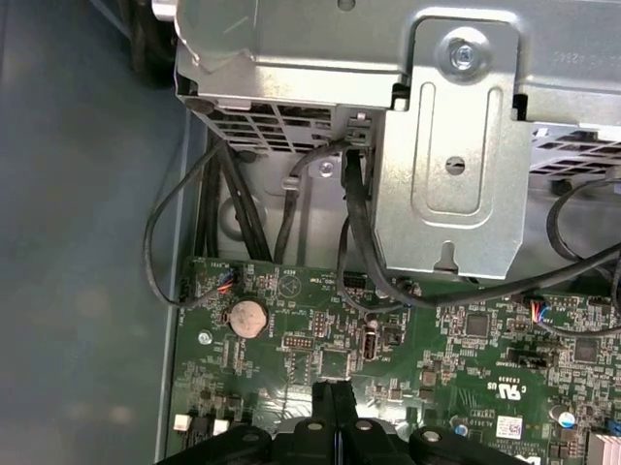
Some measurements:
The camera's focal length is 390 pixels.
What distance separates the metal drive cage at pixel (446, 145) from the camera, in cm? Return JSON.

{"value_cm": 12.6}

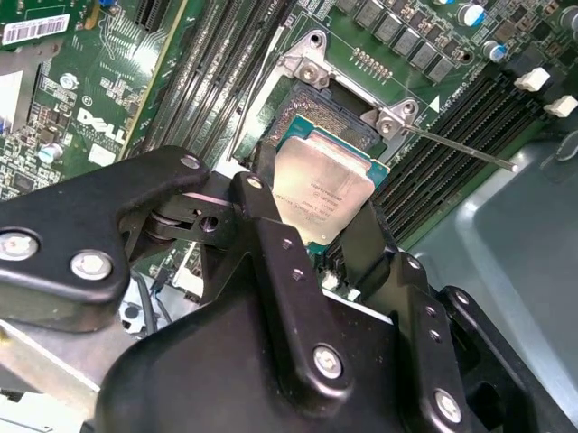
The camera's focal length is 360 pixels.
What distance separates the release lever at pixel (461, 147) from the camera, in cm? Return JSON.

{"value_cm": 13.6}

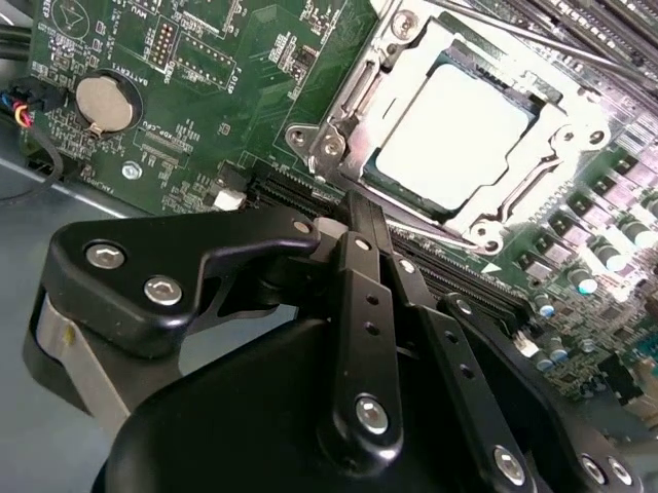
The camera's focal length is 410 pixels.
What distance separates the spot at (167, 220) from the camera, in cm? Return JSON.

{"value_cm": 8.9}

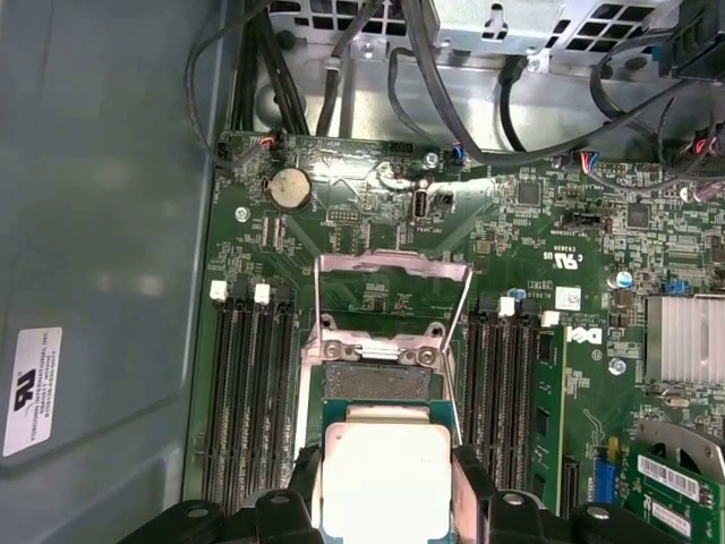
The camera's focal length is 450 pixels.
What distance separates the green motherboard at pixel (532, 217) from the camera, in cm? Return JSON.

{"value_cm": 23.2}

